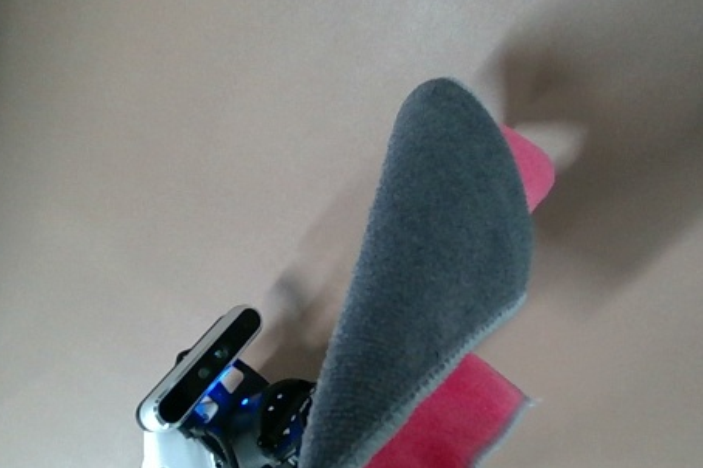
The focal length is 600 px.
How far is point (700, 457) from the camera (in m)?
0.450
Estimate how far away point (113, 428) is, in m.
0.741
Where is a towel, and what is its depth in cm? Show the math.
Pixel: (440, 273)
Opposite edges: (348, 295), (484, 336)
Size in pixels = sqrt((484 - 348)^2 + (336 - 295)^2) = 142 px
Real size: about 4.0 cm
Distance from the camera = focal length * real size / size in pixels = 600 * 4.0 / 142 = 16.9 cm
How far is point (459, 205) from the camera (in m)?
0.177
